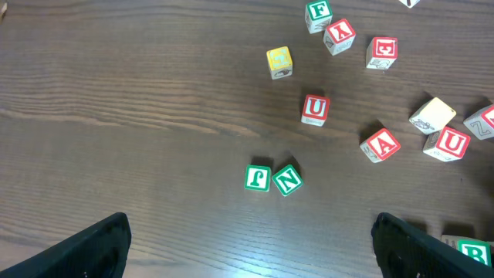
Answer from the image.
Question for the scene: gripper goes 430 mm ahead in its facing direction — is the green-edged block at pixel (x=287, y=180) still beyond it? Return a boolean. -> false
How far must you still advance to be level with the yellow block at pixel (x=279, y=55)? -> It's 28.9 cm.
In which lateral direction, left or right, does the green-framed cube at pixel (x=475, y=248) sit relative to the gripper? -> Right, no doubt.
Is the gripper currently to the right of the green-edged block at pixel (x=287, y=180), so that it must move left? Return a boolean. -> false
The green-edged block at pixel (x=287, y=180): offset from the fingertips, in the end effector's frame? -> You'd move 4.8 cm to the right, 10.9 cm down and 18.4 cm forward.
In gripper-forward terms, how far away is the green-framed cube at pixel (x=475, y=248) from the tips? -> Something like 11.7 cm.
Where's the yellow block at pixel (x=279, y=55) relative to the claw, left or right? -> Right, no doubt.
